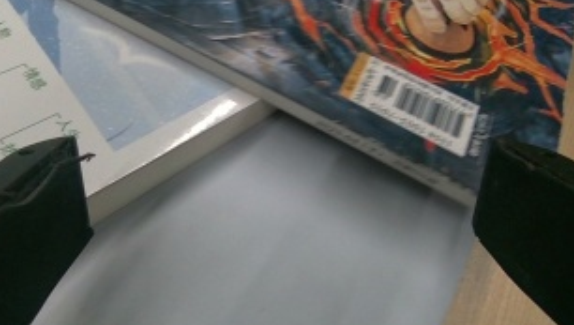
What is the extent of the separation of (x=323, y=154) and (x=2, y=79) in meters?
0.100

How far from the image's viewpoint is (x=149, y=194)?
0.396ft

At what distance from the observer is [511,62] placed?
0.441 feet

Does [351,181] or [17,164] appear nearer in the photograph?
[17,164]

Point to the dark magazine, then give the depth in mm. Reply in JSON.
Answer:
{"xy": [421, 36], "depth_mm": 139}

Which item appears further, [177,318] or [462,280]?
[462,280]

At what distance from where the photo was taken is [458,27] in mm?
144

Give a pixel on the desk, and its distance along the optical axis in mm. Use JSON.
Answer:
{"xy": [514, 309], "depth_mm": 148}

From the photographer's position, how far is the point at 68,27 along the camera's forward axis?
120 millimetres

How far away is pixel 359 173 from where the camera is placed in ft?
0.455

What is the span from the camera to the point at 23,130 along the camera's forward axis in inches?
4.03

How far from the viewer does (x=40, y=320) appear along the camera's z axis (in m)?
0.100

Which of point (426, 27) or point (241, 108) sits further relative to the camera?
point (426, 27)

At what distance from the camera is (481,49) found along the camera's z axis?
0.138m

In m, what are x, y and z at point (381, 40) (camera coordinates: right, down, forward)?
(0.031, -0.040, 0.135)

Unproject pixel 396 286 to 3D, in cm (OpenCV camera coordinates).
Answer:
(3.2, 3.7, 12.4)

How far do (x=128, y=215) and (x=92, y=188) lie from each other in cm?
1.9

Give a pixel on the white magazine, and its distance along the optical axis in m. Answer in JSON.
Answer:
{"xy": [45, 92], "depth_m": 0.109}

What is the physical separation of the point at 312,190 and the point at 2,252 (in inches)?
3.56

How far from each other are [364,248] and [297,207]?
0.079 ft
